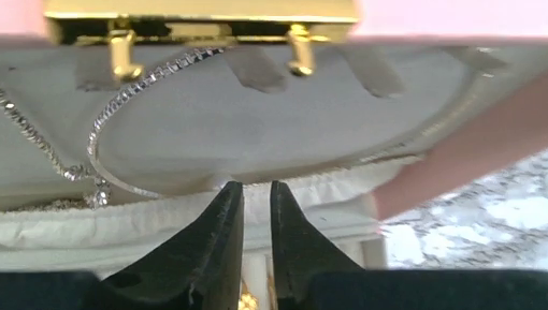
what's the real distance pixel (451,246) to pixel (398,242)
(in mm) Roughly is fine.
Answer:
About 46mm
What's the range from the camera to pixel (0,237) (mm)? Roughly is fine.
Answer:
About 161mm
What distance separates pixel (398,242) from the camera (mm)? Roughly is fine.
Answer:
About 329mm
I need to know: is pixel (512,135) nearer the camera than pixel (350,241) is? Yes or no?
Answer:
Yes
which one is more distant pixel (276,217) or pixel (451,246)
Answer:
Pixel (451,246)
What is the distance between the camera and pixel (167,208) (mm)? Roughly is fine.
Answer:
About 175mm
